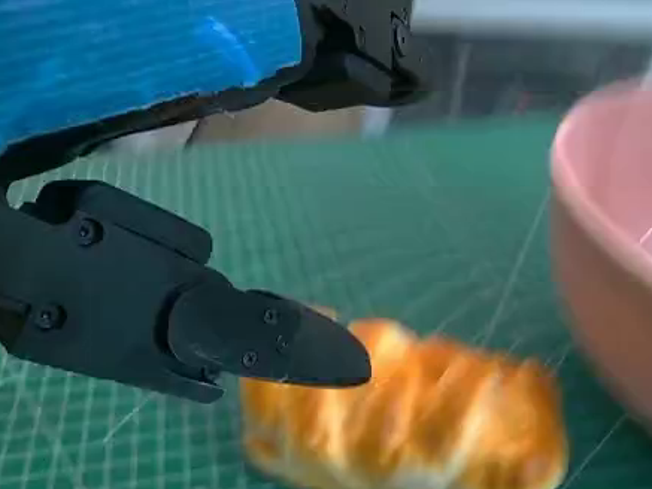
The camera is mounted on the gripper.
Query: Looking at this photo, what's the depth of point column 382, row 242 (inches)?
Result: 12.9 in
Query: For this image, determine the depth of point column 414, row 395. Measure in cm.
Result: 19.0 cm
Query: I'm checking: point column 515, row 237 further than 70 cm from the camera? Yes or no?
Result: No
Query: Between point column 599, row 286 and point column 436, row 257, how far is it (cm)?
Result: 13.2 cm
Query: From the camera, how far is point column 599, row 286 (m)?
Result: 0.188 m
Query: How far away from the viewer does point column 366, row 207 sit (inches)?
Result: 13.9 in
